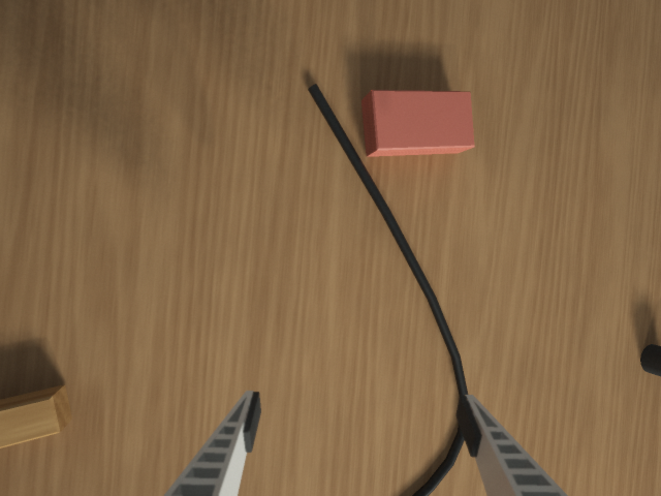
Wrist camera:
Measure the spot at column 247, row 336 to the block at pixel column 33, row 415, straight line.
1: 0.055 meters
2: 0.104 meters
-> 2
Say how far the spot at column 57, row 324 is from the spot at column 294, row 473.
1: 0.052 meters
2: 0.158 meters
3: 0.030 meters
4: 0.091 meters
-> 2
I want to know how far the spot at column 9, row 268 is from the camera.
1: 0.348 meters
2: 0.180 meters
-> 2
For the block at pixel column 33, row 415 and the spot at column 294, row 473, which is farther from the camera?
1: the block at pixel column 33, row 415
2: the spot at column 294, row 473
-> 2
